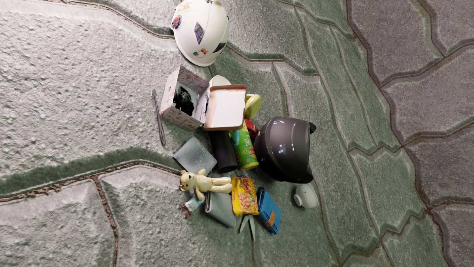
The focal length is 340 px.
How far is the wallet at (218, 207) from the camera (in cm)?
105.9
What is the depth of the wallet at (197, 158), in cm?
105.2
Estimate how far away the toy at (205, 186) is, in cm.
100.2
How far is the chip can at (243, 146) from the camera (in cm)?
122.8
